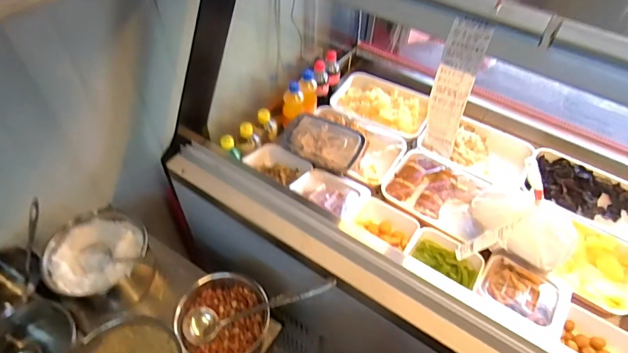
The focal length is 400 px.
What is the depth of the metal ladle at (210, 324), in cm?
68.7
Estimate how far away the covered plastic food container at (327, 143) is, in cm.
107.1
